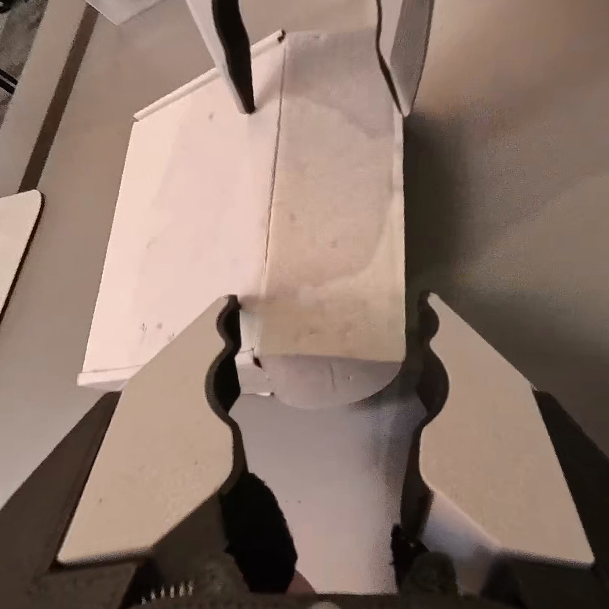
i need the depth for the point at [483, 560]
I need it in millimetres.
58 millimetres
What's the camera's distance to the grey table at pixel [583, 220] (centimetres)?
14.8 centimetres
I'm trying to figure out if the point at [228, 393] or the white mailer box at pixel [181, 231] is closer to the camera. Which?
The point at [228, 393]
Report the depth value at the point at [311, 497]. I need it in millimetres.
169 millimetres
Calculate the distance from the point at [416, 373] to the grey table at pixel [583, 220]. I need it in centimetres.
8.2 centimetres
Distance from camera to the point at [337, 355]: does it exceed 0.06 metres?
Yep
